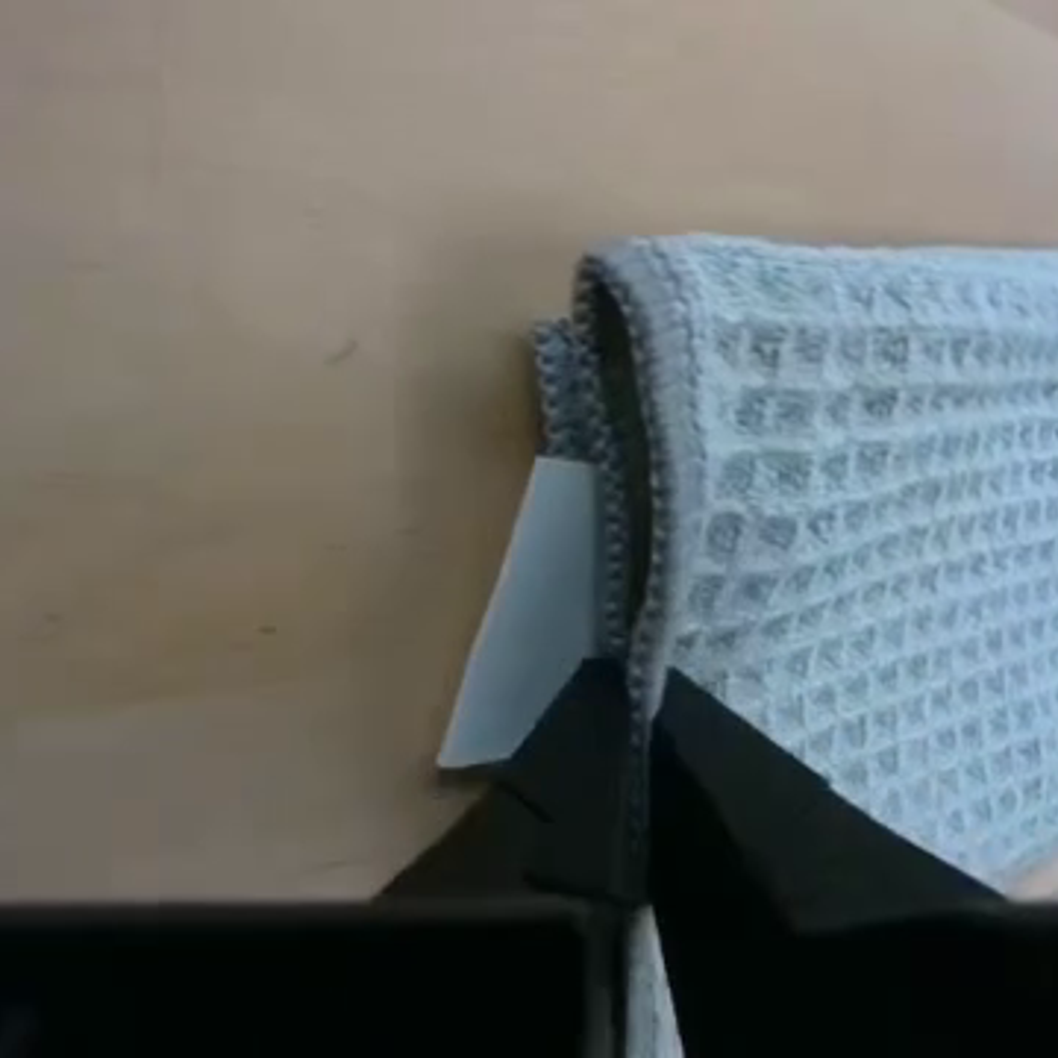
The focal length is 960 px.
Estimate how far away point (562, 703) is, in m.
0.094
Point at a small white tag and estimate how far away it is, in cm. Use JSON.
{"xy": [530, 645], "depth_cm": 10.8}
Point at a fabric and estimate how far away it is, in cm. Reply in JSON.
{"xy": [1027, 495], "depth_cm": 15.5}
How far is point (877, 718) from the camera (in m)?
0.140
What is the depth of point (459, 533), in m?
0.101
